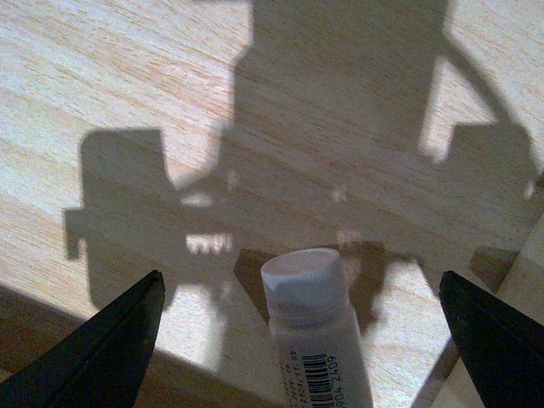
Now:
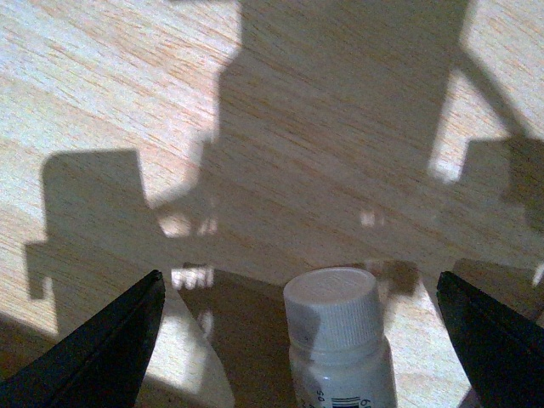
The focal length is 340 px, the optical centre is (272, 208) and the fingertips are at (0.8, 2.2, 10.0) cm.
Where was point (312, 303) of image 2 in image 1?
[280, 275]
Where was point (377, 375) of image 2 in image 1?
[341, 337]
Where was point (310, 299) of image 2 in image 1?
[279, 272]
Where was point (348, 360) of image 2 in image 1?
[313, 323]
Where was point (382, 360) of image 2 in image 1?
[344, 324]
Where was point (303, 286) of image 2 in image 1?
[277, 263]
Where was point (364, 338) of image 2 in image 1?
[326, 304]
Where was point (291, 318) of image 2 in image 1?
[267, 289]
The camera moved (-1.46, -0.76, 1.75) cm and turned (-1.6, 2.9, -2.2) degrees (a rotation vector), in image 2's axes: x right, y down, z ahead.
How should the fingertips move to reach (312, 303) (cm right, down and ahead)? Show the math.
Same point in image 1: (280, 275)
Lens distortion: small
Without the rotation = (280, 275) rotated by (1.6, -2.9, 2.2) degrees = (260, 265)
Shift in x = 260 - 312 = -52 px
Pixels from centre = 260 - 272 = -12 px
Depth = (focal length · move right - pixels from centre · move ahead) / shift = (340 · (-1.46) - (-12) · 1.75) / (-52) = (-496.4 - (-21)) / (-52) = -475.4 / (-52) = 9.1 cm
Right of the camera = (x - centre x) · depth / focal length = (312 - 272) · 9.1 / 340 = 1.1 cm
Down from the camera = (y - centre y) · depth / focal length = (303 - 208) · 9.1 / 340 = 2.5 cm
Offset = (right, down, depth) - fingertips = (1.1, 2.5, 9.1) - (0.8, 2.2, 10.0) = (0.3, 0.3, -0.9) cm
Between the fingers? yes
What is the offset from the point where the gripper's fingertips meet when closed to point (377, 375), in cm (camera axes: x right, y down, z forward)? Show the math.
Same point in image 1: (341, 337)
Lens distortion: small
Without the rotation = (341, 337) rotated by (1.6, -2.9, 2.2) degrees = (318, 327)
Shift in x = 318 - 377 = -59 px
Pixels from centre = 318 - 272 = 46 px
Depth = (focal length · move right - pixels from centre · move ahead) / shift = (340 · (-1.46) - 46 · 1.75) / (-59) = (-496.4 - 80.5) / (-59) = -576.9 / (-59) = 9.8 cm
Right of the camera = (x - centre x) · depth / focal length = (377 - 272) · 9.8 / 340 = 3.0 cm
Down from the camera = (y - centre y) · depth / focal length = (375 - 208) · 9.8 / 340 = 4.8 cm
Offset = (right, down, depth) - fingertips = (3.0, 4.8, 9.8) - (0.8, 2.2, 10.0) = (2.2, 2.6, -0.2) cm
Between the fingers? no
